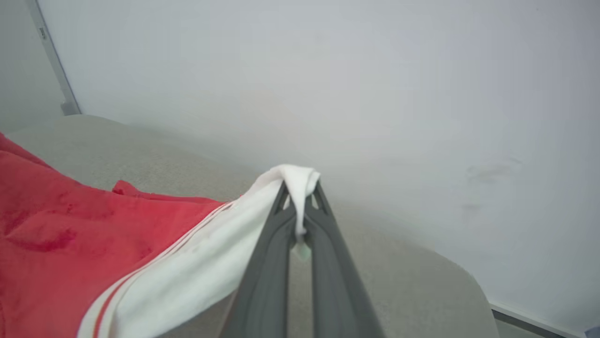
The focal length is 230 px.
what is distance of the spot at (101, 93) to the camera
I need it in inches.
approx. 32.2 in
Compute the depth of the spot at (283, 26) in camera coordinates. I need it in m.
approx. 0.493 m
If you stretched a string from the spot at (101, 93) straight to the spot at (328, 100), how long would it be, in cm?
approx. 86.1 cm
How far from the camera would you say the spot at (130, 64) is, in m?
approx. 0.696 m
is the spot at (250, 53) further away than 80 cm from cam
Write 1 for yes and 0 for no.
0
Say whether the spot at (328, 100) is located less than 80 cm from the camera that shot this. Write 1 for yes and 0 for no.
1
